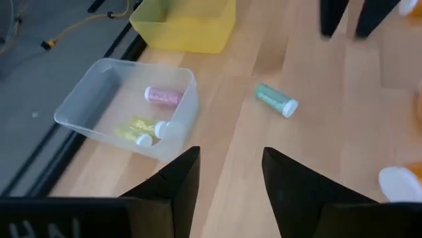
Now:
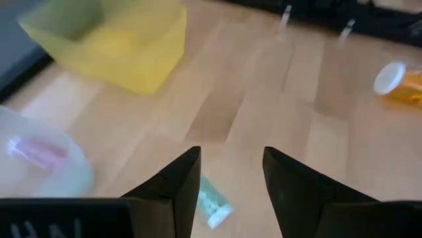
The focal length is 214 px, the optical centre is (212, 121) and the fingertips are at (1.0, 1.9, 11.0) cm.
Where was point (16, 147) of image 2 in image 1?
[149, 93]
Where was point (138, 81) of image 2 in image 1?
[211, 42]
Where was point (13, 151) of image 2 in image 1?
[148, 96]
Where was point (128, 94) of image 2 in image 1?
[203, 56]
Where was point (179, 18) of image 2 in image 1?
out of view
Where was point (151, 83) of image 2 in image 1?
[220, 43]
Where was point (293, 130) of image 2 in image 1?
[332, 55]
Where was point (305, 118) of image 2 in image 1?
[340, 45]
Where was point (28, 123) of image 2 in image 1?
[154, 73]
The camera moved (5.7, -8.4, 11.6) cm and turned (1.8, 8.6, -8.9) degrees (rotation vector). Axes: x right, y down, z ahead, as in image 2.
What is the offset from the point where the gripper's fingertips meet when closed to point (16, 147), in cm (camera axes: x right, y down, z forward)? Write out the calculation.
Match in image 1: (149, 93)
Lens distortion: small
With the camera's turn undone = (149, 93) rotated by (-1.8, -8.6, 8.9) degrees = (118, 86)
Shift in x = 118 - 16 = 102 px
Pixels from centre = 118 - 212 = -94 px
Depth = (focal length × move right - pixels from centre × move ahead) / shift = (214 × 5.7 - (-94) × 11.6) / 102 = (1219.8 - (-1090.4)) / 102 = 2310.2 / 102 = 22.6 cm
Right of the camera ≈ -21.0 cm
Down from the camera ≈ 2.8 cm
Offset = (right, down, depth) - fingertips = (-21.0, 2.8, 22.6) - (1.0, 1.9, 11.0) = (-22.0, 0.9, 11.6) cm
Between the fingers? no
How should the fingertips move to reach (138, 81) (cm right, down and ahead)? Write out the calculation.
Match in image 1: (211, 42)
Lens distortion: small
With the camera's turn undone = (211, 42) rotated by (-1.8, -8.6, 8.9) degrees = (191, 47)
Shift in x = 191 - 138 = 53 px
Pixels from centre = 191 - 212 = -21 px
Depth = (focal length × move right - pixels from centre × move ahead) / shift = (214 × 5.7 - (-21) × 11.6) / 53 = (1219.8 - (-243.6)) / 53 = 1463.4 / 53 = 27.6 cm
Right of the camera = (x - centre x) × depth / focal length = (138 - 212) × 27.6 / 214 = -9.5 cm
Down from the camera = (y - centre y) × depth / focal length = (81 - 121) × 27.6 / 214 = -5.2 cm
Offset = (right, down, depth) - fingertips = (-9.5, -5.2, 27.6) - (1.0, 1.9, 11.0) = (-10.5, -7.1, 16.6) cm
Between the fingers? no
